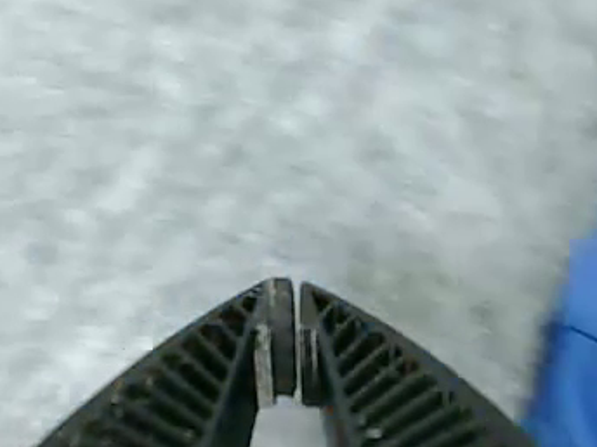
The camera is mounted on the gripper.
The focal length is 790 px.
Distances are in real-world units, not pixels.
How far is the spot at pixel column 223, row 4 from the spot at pixel column 429, row 210? -> 2.1in
The spot at pixel column 292, row 139 is less than 8.4in from camera, true? -> Yes
How far from the camera would you say the spot at pixel column 509, row 25 is? -> 5.6in
distance camera the spot at pixel column 566, row 35 -> 5.7in
which one closer to camera, the spot at pixel column 377, row 338 or the spot at pixel column 396, row 229? -> The spot at pixel column 377, row 338
